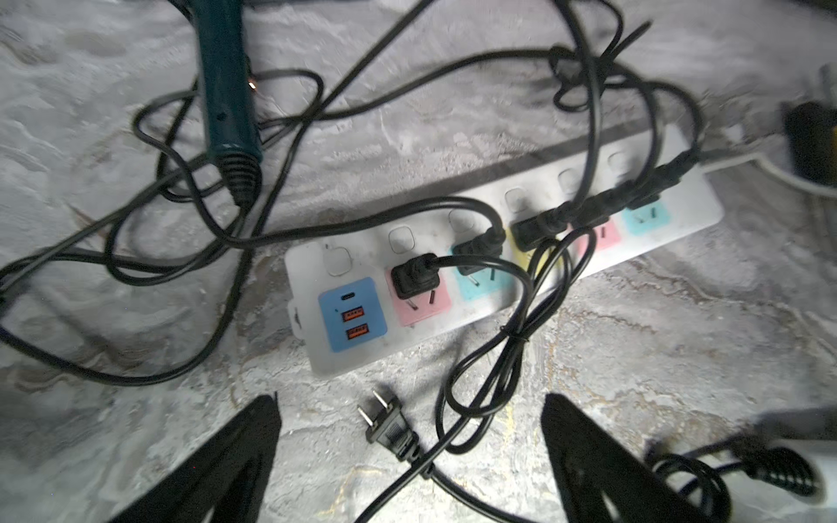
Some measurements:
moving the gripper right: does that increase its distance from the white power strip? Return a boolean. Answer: True
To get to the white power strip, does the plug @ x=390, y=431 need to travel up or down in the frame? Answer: up
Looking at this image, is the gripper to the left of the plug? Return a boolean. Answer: False
